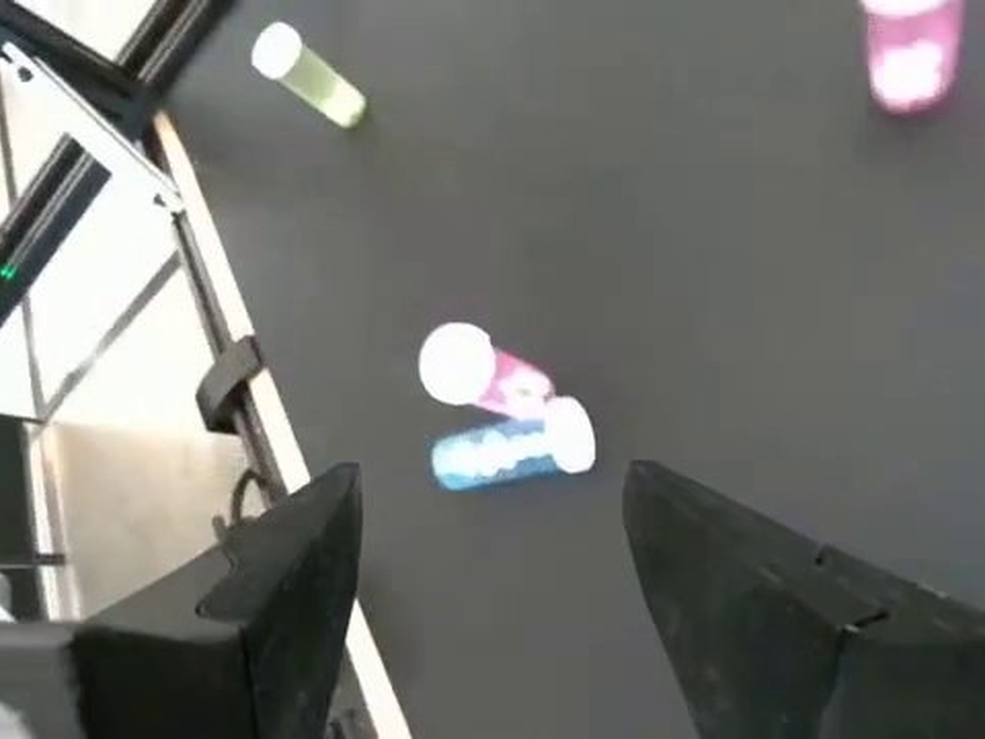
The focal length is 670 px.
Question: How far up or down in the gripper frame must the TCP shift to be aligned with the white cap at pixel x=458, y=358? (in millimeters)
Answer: 21 millimeters down

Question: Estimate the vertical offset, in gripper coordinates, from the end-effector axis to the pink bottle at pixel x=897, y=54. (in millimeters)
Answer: 76 millimeters up

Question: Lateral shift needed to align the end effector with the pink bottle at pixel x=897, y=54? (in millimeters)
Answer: 130 millimeters to the right

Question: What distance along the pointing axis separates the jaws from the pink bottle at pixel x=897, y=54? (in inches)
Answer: 4.8 inches

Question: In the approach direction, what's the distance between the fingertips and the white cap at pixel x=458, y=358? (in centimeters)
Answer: 12.3 centimeters

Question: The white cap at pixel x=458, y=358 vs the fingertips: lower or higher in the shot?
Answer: higher

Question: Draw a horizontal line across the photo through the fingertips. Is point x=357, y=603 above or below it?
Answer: below

